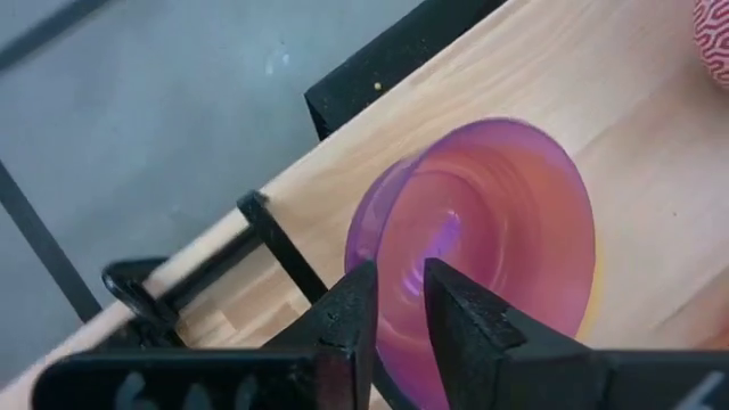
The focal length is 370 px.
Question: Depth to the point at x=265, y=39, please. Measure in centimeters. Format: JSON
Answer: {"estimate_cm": 117.1}

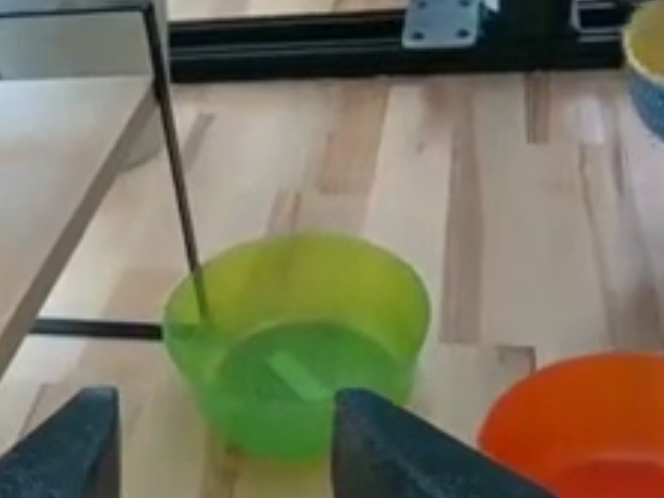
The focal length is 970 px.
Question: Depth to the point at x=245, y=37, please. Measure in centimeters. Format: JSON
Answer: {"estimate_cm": 74.8}

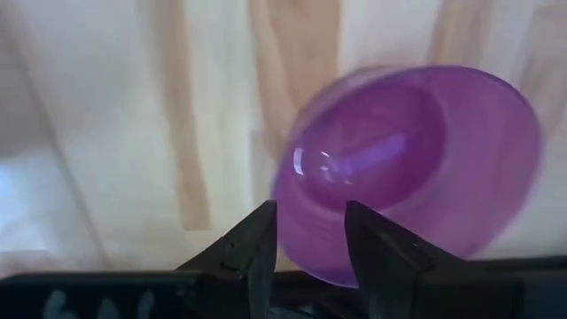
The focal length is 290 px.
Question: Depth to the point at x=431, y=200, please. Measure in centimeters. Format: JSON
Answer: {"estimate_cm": 17.8}

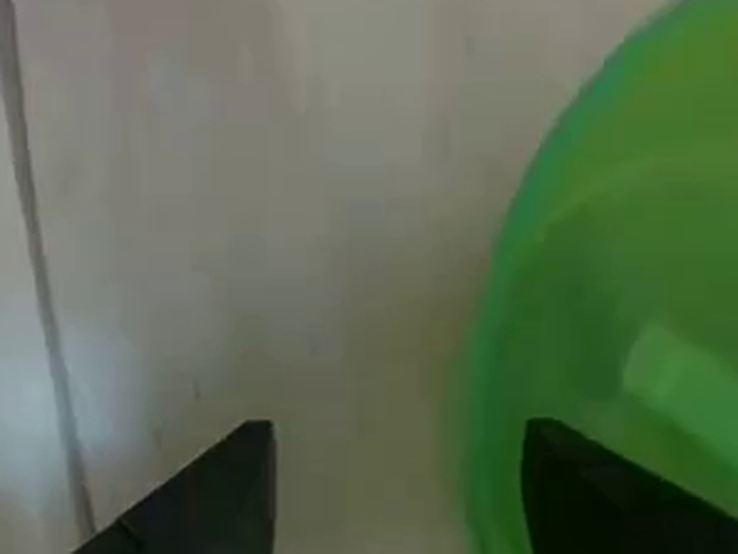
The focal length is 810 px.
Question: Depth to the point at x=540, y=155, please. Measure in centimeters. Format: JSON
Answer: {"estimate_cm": 13.9}

